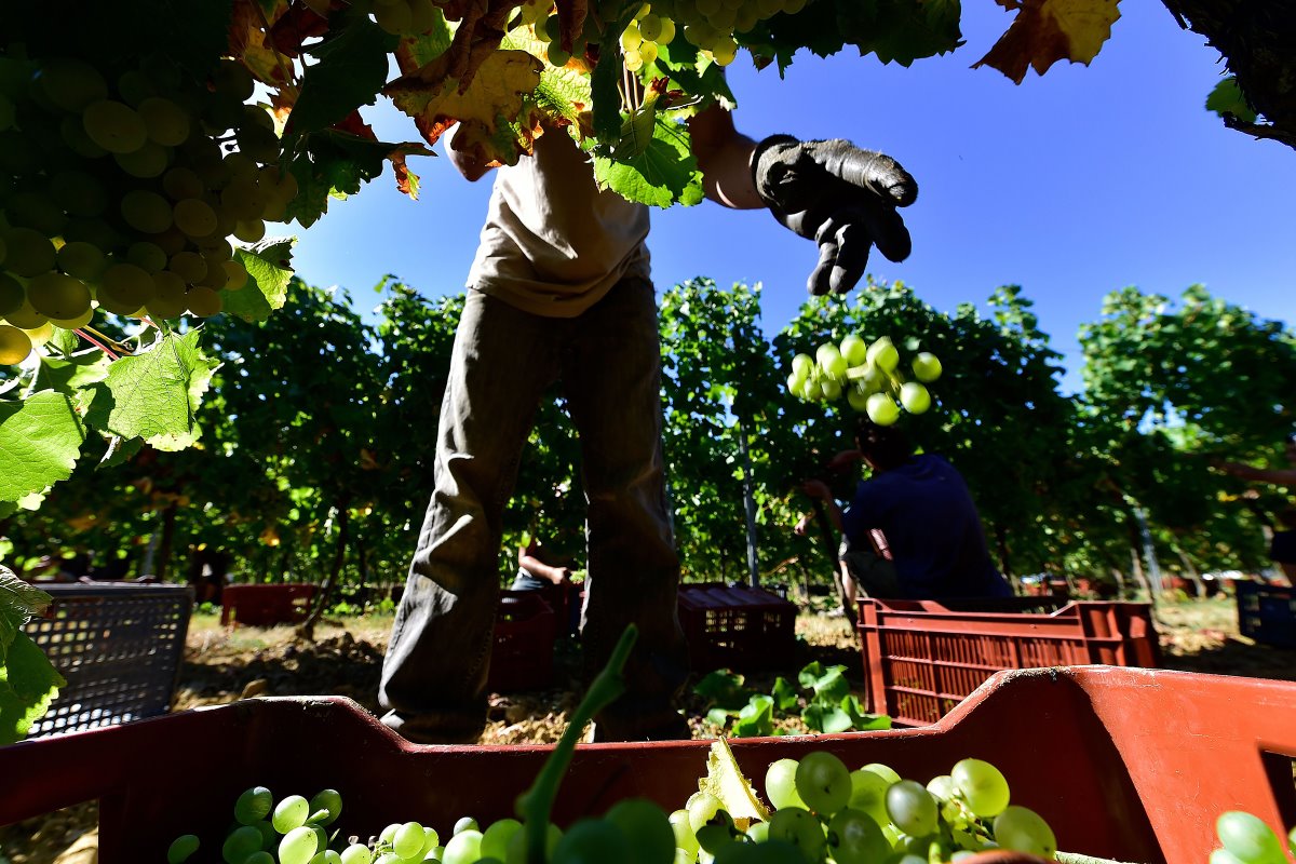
Not the pixel distance, the real one: how far is the grape picker in blue shirt seen at (914, 524) from the black plastic crate seen at (111, 651) (m)?
Answer:
2.07
Are the camera and the spot at (1065, 638) separated by more than 0.94 metres? Return a boolean.
Answer:
true
Is the black plastic crate seen at (111, 651) more remote from the camera than the black work glove seen at (835, 202)? Return a boolean.
Answer:
true
the depth at the grape picker in blue shirt seen at (914, 524) (m)?
Answer:
2.35
Let me know the depth of the spot at (1286, 67). (Unit: m)
Answer:
0.75
So how far away from us is the red plastic crate seen at (985, 648) in this picture (m)?
Answer:
1.53
For this image, determine the depth of the spot at (553, 448). (Unit: m)
Answer:
3.24
